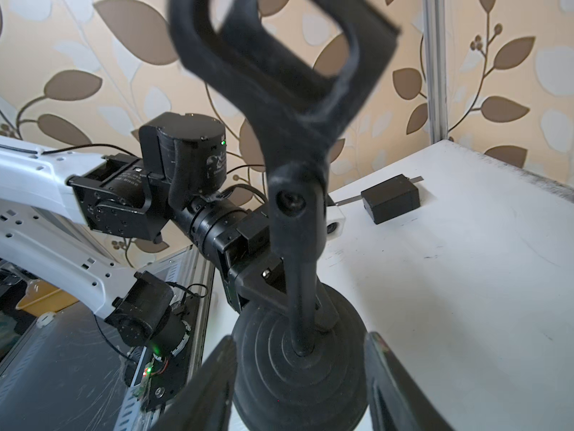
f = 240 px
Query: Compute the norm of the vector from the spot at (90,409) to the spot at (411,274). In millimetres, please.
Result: Looks like 608 mm.
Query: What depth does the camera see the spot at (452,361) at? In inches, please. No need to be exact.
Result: Estimated at 11 in.
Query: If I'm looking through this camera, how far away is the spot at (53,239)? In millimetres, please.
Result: Somewhere near 362 mm.
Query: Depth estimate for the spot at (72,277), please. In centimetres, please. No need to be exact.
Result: Maybe 37 cm.
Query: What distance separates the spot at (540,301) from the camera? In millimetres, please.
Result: Close to 293 mm.
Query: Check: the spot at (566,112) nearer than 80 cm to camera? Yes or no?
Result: yes
